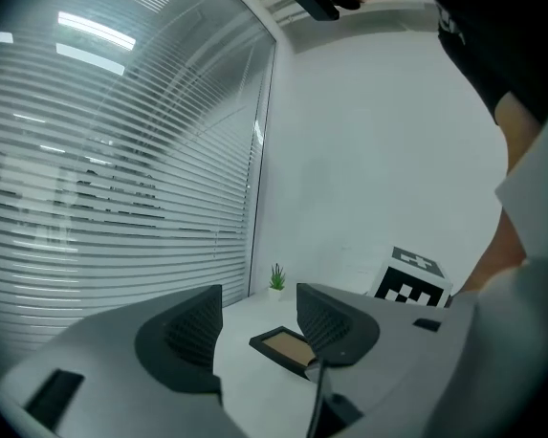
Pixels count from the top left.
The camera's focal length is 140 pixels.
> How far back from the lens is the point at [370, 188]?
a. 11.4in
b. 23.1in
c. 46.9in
b. 23.1in
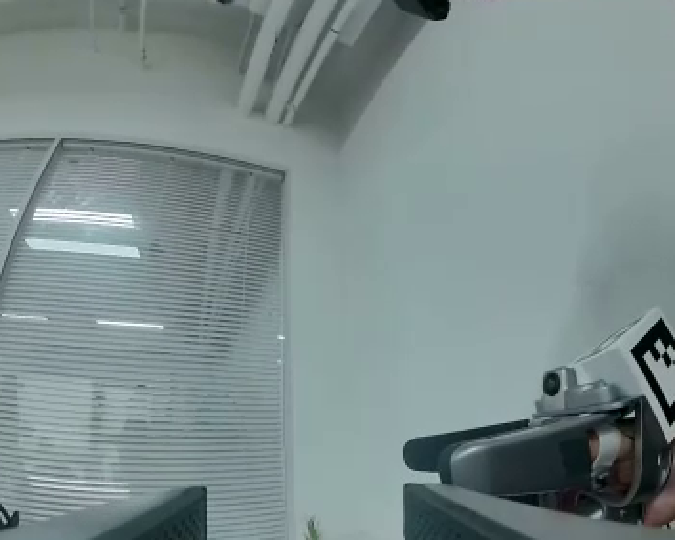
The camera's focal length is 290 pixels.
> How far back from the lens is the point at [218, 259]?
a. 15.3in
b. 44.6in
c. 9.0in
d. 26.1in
b. 44.6in
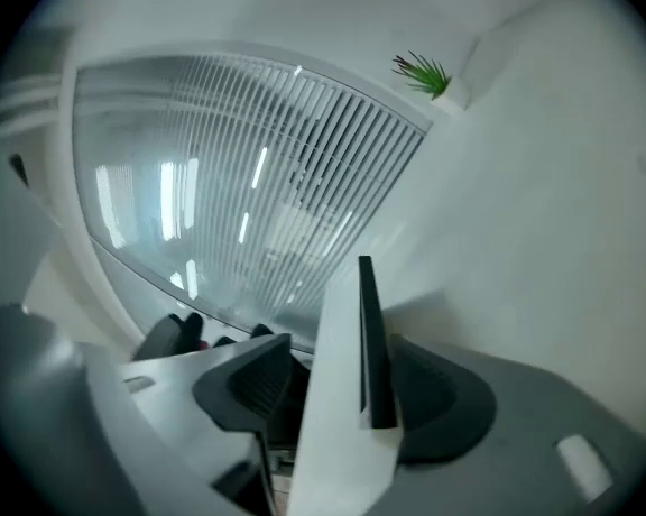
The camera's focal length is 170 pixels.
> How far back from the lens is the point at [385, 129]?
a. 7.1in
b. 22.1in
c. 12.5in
c. 12.5in
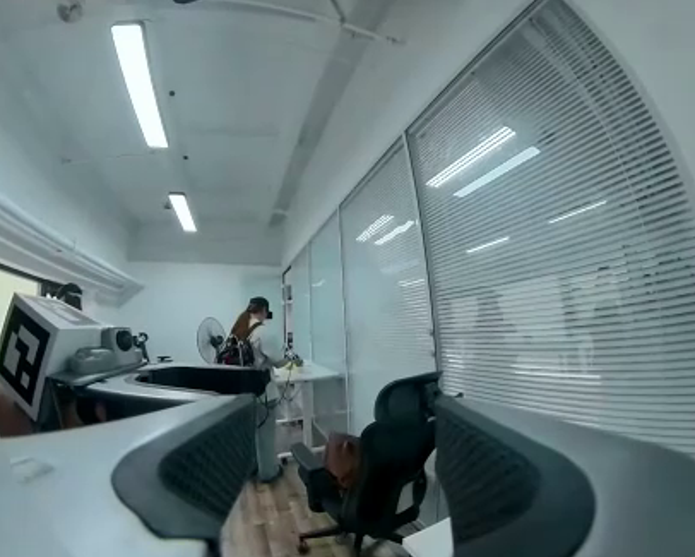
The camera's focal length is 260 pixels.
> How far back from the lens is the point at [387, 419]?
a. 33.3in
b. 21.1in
a. 33.3in
